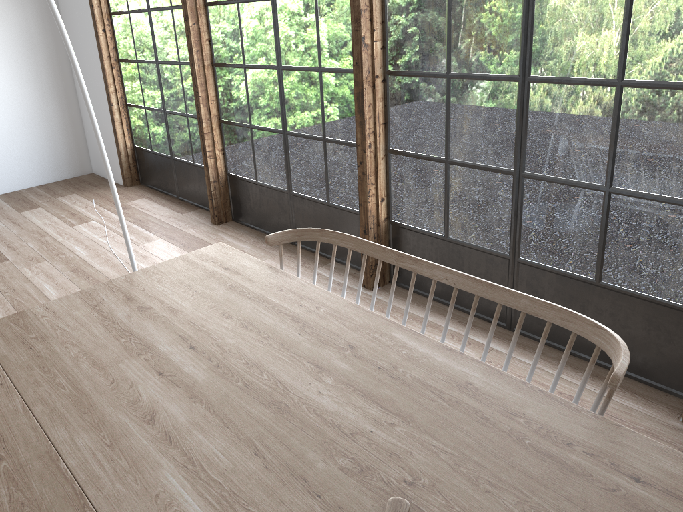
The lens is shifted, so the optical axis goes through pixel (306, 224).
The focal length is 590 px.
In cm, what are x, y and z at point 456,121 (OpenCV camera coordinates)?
(74, -51, 293)

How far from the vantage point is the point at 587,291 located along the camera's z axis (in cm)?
264

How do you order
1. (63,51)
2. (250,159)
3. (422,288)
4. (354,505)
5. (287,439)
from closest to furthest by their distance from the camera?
(354,505) < (287,439) < (422,288) < (250,159) < (63,51)

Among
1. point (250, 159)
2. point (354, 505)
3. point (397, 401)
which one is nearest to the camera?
point (354, 505)

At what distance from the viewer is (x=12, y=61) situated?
239 inches

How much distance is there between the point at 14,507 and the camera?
1179mm

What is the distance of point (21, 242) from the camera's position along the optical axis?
15.8 feet

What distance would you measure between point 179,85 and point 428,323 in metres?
3.06

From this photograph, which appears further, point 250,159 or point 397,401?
point 250,159

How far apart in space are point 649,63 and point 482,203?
38.7 inches

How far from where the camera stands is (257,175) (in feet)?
14.6

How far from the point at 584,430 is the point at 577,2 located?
1758 mm

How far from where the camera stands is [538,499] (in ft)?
3.62

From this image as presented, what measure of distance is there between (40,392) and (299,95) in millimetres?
2680

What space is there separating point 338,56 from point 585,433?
2.64 m

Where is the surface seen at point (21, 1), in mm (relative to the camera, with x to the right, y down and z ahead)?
(-2917, -2270, 5986)

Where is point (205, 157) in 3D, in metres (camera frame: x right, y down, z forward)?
(-0.81, -0.53, 4.69)

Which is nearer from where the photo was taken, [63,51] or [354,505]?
[354,505]

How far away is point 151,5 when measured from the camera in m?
4.98

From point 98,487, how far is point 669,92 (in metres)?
2.25

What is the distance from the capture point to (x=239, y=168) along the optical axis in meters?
4.62

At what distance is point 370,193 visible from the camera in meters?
3.37

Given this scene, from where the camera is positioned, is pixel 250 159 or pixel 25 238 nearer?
pixel 250 159
